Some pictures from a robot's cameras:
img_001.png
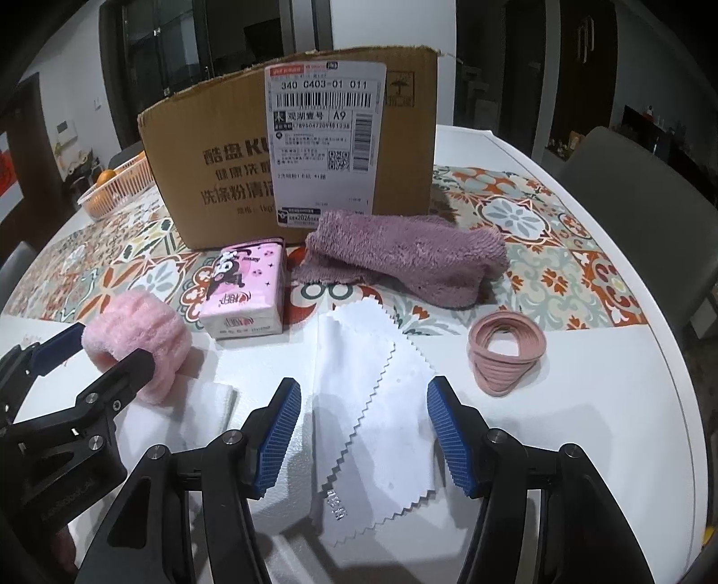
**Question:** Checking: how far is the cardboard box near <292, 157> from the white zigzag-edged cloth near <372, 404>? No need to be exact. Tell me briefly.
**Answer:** They're about 160 mm apart.

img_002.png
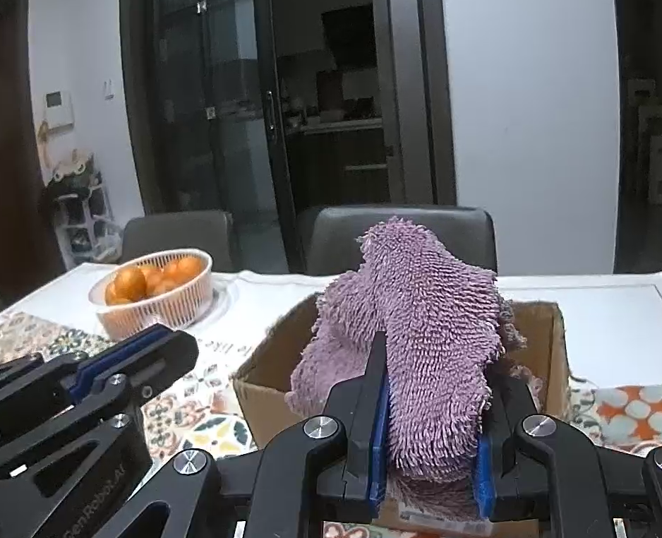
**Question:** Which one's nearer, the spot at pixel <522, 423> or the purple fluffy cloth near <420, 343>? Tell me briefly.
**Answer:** The spot at pixel <522, 423> is nearer.

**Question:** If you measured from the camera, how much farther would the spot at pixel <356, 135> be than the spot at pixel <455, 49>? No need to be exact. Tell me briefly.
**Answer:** by 2214 mm

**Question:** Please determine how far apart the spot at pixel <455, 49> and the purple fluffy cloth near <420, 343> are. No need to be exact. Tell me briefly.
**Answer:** It's about 1428 mm.

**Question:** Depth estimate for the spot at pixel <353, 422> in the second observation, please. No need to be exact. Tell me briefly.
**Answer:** Its depth is about 85 mm.

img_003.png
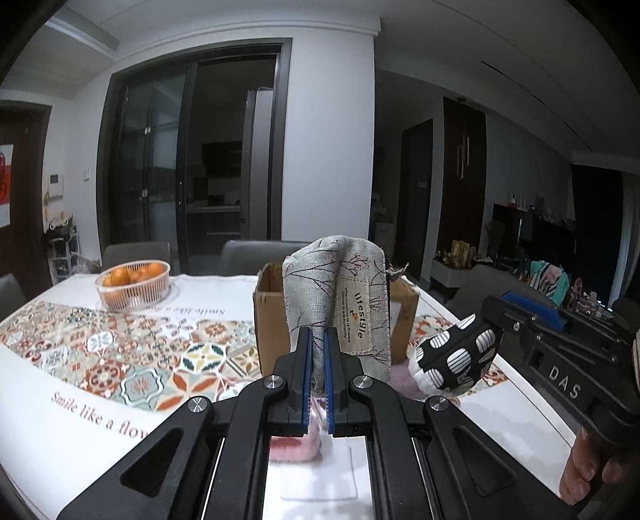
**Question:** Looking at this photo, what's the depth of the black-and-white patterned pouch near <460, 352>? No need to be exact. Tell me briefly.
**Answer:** Roughly 154 mm from the viewpoint.

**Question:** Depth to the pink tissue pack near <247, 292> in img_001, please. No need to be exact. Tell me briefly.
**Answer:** The depth is 154 mm.

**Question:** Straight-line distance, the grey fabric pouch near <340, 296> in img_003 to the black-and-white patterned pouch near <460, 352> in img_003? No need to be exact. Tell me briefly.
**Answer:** Roughly 104 mm in a straight line.

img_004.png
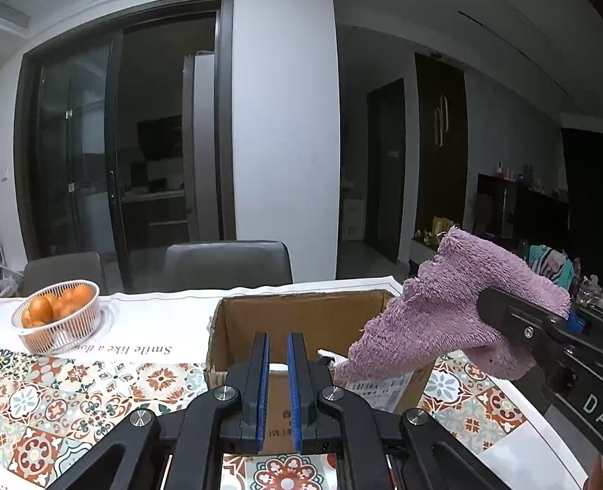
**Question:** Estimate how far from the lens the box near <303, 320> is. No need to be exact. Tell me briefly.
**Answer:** About 362 mm from the camera.

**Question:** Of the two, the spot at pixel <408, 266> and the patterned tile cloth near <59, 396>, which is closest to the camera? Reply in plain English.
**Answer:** The patterned tile cloth near <59, 396>, by the look of it.

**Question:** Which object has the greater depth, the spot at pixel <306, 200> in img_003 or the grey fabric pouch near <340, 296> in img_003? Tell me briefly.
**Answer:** The spot at pixel <306, 200> in img_003, it's more distant.

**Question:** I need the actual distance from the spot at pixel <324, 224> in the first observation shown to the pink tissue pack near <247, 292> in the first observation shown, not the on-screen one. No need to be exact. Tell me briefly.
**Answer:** I'd say 64 mm.

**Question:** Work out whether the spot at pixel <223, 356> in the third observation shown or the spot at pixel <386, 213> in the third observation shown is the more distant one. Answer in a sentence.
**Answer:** The spot at pixel <386, 213> in the third observation shown lies farther out.

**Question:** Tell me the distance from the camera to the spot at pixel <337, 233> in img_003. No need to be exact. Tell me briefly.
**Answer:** 1617 mm, roughly.

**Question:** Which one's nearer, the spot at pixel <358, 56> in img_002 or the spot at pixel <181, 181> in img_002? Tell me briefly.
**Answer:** It's the spot at pixel <181, 181> in img_002.

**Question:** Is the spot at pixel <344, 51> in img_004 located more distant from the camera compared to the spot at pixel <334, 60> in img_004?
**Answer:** yes

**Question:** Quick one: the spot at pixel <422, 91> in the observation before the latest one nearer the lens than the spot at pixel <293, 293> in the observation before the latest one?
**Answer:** no

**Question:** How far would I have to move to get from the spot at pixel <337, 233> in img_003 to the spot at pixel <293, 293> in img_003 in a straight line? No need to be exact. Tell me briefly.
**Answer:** The distance is about 1514 mm.

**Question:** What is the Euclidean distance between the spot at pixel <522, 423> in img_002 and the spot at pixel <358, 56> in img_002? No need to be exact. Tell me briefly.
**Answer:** The distance is about 3808 mm.

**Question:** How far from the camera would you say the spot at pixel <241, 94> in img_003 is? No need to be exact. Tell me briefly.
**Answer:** About 2582 mm.

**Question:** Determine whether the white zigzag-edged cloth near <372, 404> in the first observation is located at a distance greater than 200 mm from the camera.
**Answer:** no

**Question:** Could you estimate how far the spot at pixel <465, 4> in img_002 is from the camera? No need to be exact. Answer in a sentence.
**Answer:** The camera is 1186 mm from the spot at pixel <465, 4> in img_002.

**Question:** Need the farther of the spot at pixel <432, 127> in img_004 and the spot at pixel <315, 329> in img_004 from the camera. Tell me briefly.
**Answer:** Farther: the spot at pixel <432, 127> in img_004

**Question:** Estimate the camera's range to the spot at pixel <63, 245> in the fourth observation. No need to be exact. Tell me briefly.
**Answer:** Somewhere near 1340 mm.

